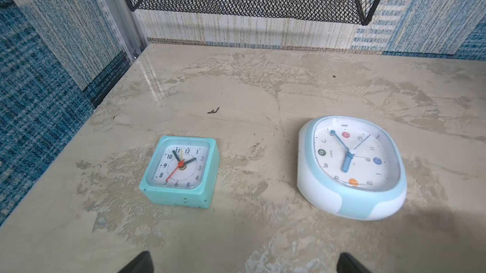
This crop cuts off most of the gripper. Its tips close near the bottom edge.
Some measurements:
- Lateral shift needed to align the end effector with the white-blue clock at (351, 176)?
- 9.1 cm to the right
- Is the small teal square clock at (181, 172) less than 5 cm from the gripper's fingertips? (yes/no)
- no
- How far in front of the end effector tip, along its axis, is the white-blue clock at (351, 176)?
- 7.6 cm
